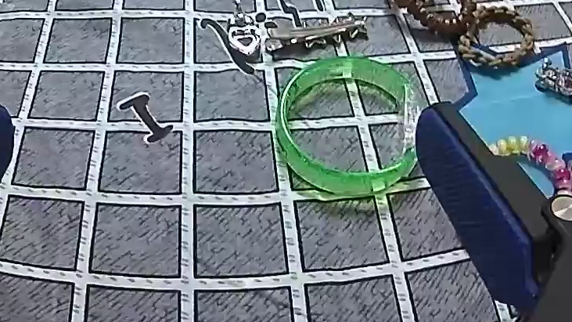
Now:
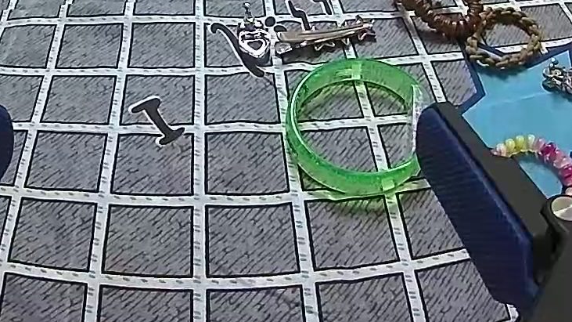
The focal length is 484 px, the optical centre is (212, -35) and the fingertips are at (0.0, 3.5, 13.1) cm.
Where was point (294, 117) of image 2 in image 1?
[284, 116]
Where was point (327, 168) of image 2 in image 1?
[316, 167]
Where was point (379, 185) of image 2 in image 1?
[370, 186]
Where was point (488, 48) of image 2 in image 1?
[481, 47]
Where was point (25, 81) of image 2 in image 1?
[13, 76]
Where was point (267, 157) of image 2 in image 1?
[256, 155]
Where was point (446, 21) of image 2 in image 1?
[439, 19]
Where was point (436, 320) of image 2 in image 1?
out of view
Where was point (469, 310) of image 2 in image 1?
[458, 313]
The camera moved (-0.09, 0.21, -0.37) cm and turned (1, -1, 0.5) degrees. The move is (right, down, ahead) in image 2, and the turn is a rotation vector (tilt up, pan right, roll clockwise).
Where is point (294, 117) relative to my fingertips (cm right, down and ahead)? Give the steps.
In image 1: (284, 116)
Lens distortion: small
Corrected for the turn = (284, 116) rotated by (-1, 1, -0.5) degrees = (294, 125)
Parallax in y = 125 - 117 = 8 px, too small to triangulate
Estimated depth ≈ 21.8 cm
Right of the camera ≈ 3.8 cm
Down from the camera ≈ 7.2 cm
Offset = (right, down, depth) - fingertips = (3.8, 7.2, 21.8) - (0.0, 3.5, 13.1) = (3.8, 3.7, 8.7) cm
If I closed now, would that point be between the fingertips? no
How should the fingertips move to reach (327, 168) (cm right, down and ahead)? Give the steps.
In image 1: (316, 167)
Lens distortion: too large to triangulate
Estimated depth ≈ 19.5 cm
Right of the camera ≈ 5.0 cm
Down from the camera ≈ 8.9 cm
Offset = (right, down, depth) - fingertips = (5.0, 8.9, 19.5) - (0.0, 3.5, 13.1) = (5.0, 5.4, 6.4) cm
If I closed now, would that point be between the fingertips? no
